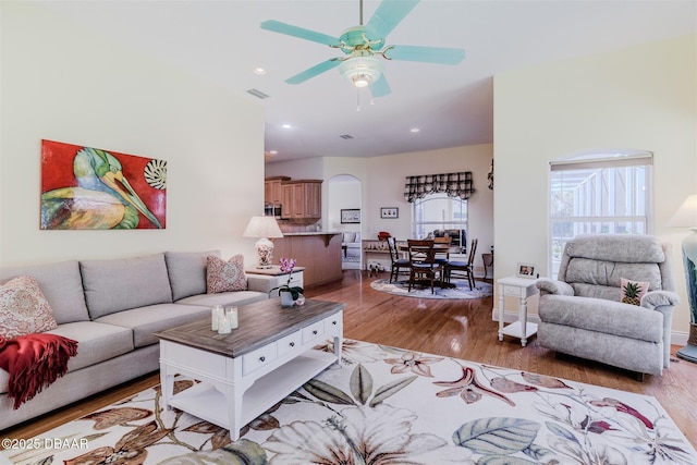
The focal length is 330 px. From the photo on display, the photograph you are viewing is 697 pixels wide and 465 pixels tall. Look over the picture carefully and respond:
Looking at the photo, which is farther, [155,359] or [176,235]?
[176,235]

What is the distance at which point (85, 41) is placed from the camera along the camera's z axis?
9.47 feet

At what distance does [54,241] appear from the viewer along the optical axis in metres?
2.72

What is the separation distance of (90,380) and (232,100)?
349cm

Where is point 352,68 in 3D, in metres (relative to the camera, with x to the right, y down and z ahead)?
(0.02, -1.06, 2.10)

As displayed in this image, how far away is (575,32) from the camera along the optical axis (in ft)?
9.98

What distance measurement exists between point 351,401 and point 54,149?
10.1 ft

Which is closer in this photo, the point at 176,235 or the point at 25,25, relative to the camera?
the point at 25,25

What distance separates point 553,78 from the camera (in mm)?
3678

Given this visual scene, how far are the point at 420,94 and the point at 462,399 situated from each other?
12.1 feet

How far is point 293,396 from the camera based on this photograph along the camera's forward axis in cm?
226

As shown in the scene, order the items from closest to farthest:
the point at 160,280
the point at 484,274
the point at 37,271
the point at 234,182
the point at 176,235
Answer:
the point at 37,271 → the point at 160,280 → the point at 176,235 → the point at 234,182 → the point at 484,274

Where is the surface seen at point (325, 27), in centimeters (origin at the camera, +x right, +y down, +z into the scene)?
(-21, -181, 289)

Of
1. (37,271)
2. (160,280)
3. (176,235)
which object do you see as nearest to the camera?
(37,271)

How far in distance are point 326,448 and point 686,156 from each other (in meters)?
4.17

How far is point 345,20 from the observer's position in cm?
278

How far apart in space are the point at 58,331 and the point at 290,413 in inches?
65.7

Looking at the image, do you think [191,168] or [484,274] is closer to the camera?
[191,168]

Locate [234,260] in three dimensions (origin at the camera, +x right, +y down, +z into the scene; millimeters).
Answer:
(-1301, 324, 3730)

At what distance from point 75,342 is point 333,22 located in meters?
3.05

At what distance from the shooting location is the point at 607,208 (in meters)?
3.71

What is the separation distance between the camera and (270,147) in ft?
24.5

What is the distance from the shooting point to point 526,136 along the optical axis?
3840 millimetres
